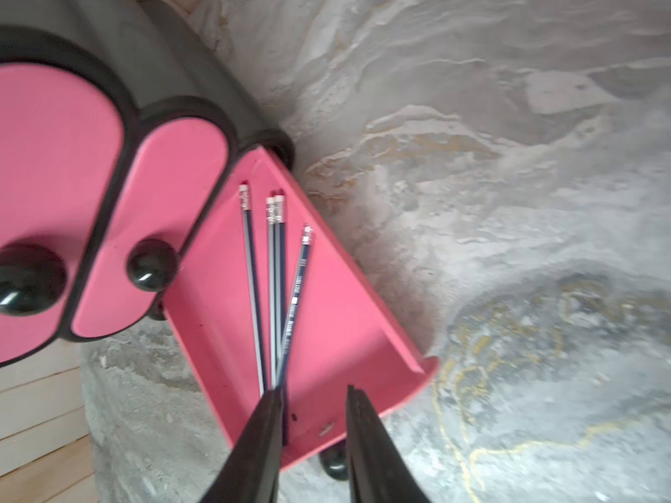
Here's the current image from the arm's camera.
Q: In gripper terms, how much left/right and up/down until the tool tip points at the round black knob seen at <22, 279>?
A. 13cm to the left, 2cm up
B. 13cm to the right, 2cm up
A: A
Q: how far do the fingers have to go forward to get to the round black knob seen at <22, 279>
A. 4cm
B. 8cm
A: A
